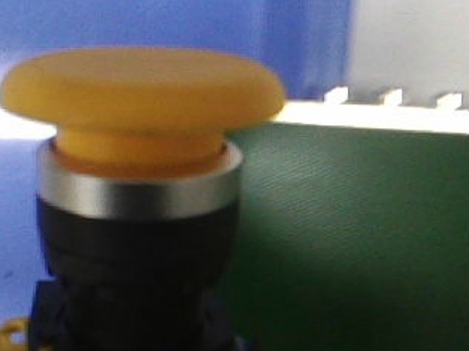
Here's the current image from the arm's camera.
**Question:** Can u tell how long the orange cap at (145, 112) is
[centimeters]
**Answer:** Roughly 3.7 centimeters.

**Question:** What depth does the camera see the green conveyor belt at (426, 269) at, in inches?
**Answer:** Depth: 7.8 inches.

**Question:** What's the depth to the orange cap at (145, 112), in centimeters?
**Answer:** It's 9.6 centimeters away.

